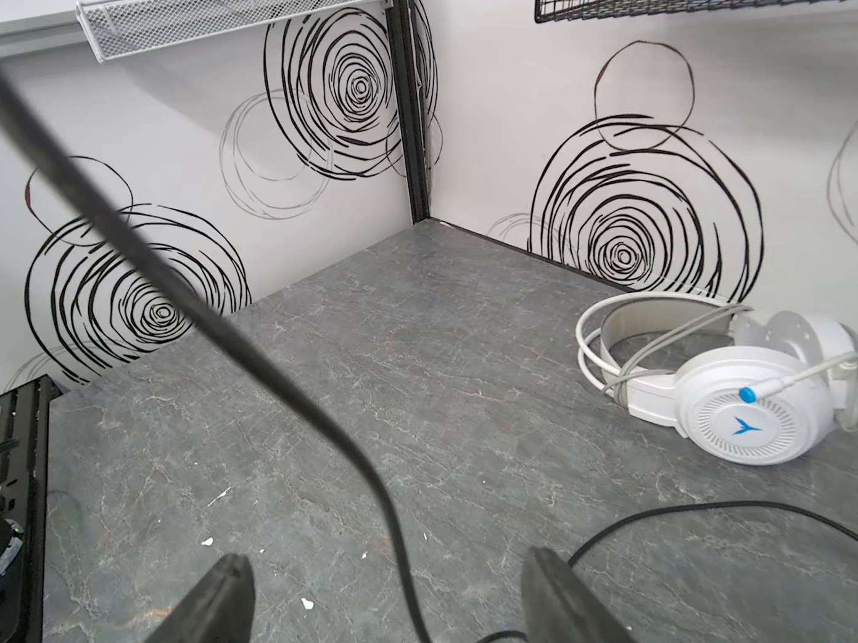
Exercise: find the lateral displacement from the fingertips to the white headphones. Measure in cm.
About 22.7 centimeters to the right, I think.
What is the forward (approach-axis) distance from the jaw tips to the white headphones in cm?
14.3 centimeters ahead.
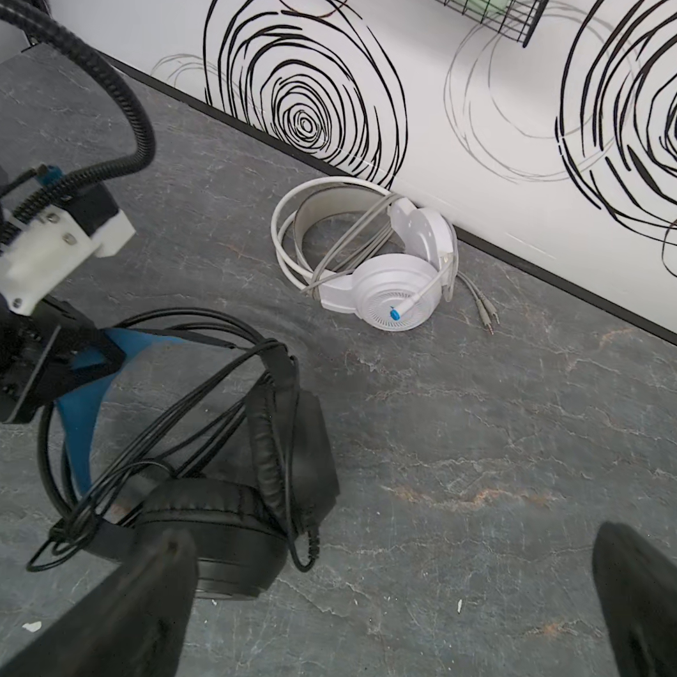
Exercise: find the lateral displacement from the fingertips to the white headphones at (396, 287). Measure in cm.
About 0.8 centimeters to the right, I think.
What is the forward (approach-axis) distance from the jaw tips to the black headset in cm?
11.6 centimeters ahead.
